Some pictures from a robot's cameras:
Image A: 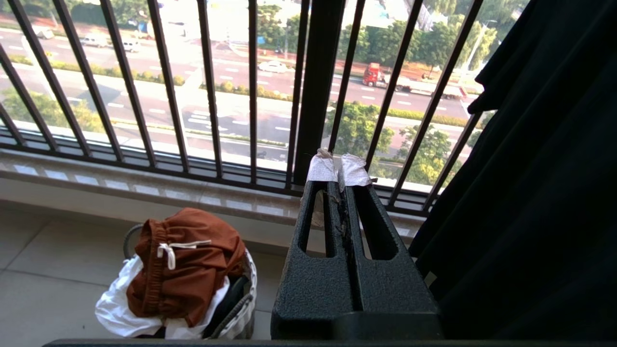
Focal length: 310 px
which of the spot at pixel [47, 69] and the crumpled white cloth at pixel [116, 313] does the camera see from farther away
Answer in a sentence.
Of the two, the spot at pixel [47, 69] and the crumpled white cloth at pixel [116, 313], the farther is the spot at pixel [47, 69].
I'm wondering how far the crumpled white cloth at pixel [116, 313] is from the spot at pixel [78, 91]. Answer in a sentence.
The distance of the spot at pixel [78, 91] from the crumpled white cloth at pixel [116, 313] is about 71.7 cm.
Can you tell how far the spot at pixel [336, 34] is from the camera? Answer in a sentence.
The camera depth at the spot at pixel [336, 34] is 79.7 cm.
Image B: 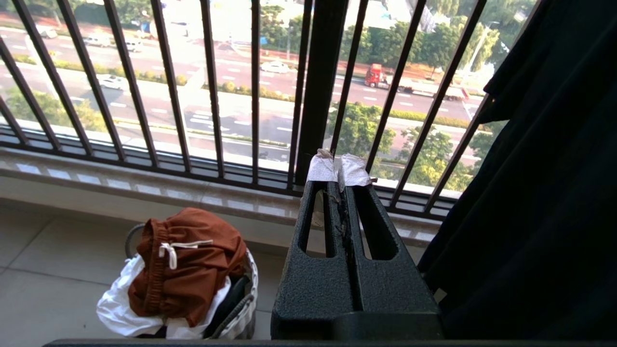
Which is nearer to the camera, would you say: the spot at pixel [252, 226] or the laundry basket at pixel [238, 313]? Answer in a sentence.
Measured from the camera, the closer of the spot at pixel [252, 226] and the laundry basket at pixel [238, 313] is the laundry basket at pixel [238, 313].
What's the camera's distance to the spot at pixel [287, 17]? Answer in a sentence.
The spot at pixel [287, 17] appears at a camera distance of 78.6 cm.
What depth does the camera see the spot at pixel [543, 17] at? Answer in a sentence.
In camera coordinates, the spot at pixel [543, 17] has a depth of 44.2 cm.
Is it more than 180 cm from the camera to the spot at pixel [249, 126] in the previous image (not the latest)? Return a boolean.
false
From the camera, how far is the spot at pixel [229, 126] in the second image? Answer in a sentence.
The camera depth at the spot at pixel [229, 126] in the second image is 105.2 cm.
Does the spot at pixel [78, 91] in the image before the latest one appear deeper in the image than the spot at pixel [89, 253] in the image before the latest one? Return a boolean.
false
